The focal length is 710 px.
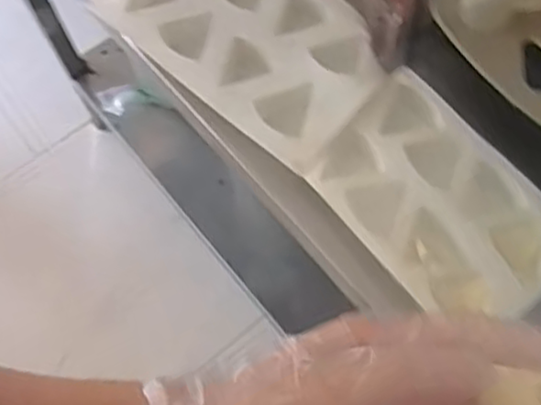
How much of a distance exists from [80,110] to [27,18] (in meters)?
0.219

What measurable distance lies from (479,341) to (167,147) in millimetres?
1123

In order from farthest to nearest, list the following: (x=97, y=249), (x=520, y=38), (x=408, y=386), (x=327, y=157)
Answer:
(x=97, y=249), (x=327, y=157), (x=520, y=38), (x=408, y=386)

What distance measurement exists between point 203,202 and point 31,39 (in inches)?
20.97

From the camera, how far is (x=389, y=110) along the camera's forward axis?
615 millimetres

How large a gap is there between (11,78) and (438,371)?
1489 mm

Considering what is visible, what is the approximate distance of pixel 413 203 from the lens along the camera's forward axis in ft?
1.932

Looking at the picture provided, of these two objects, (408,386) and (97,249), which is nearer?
(408,386)

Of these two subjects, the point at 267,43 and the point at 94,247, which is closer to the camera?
the point at 267,43

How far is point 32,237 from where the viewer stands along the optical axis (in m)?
1.473

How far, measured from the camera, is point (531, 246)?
56.8 centimetres

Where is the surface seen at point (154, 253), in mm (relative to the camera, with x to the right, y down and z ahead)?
(-239, 105, 1480)

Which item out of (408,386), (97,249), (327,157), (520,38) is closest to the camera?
(408,386)

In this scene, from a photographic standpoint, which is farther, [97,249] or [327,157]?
[97,249]

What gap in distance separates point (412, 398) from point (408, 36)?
469mm

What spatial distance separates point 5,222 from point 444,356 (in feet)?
4.423

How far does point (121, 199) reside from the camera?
1.511 m

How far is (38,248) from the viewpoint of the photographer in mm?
1466

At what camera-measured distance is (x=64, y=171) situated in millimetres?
1517

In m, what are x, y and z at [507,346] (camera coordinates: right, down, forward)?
(0.092, 0.056, 0.273)

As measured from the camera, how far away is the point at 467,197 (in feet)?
1.928

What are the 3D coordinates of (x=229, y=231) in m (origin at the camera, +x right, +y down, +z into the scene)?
(-0.080, 0.057, 1.401)

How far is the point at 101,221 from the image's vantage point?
1.498 m
